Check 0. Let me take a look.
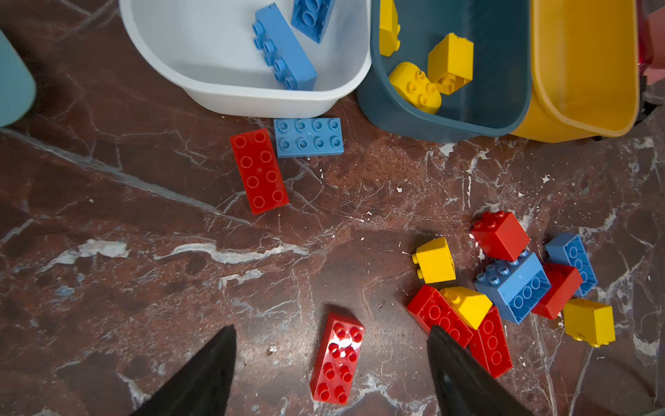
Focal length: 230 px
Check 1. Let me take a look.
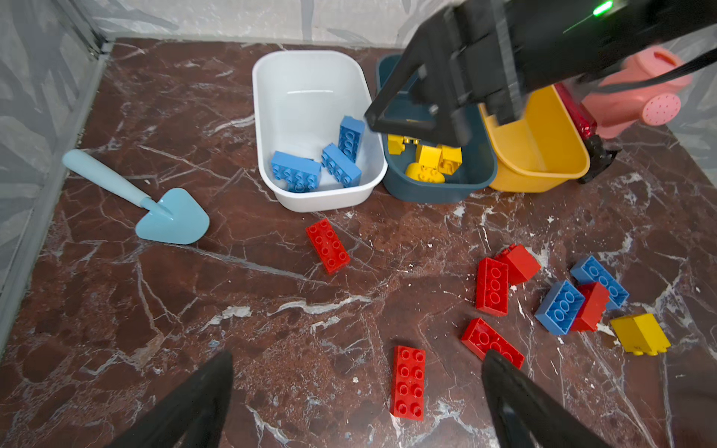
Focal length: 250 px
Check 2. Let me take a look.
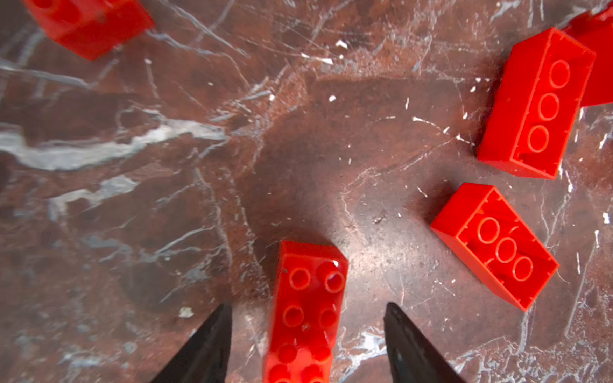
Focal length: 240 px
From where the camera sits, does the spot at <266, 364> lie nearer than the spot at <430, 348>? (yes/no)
No.
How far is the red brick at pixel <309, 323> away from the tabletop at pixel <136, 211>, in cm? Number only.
9.3
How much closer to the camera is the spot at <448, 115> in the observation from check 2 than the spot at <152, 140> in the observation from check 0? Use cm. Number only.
6.1
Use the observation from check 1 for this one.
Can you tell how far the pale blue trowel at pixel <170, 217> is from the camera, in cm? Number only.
32.5
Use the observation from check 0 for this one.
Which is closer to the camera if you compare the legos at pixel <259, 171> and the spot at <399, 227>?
legos at pixel <259, 171>
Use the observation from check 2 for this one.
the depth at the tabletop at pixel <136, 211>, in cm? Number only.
11.0
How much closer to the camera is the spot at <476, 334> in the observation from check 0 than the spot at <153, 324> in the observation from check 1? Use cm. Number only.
3.7
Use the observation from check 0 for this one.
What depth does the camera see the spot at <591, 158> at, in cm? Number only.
33.2
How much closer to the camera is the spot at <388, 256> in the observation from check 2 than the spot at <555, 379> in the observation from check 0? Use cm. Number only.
15.7
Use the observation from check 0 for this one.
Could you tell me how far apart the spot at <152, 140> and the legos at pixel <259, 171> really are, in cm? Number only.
9.1
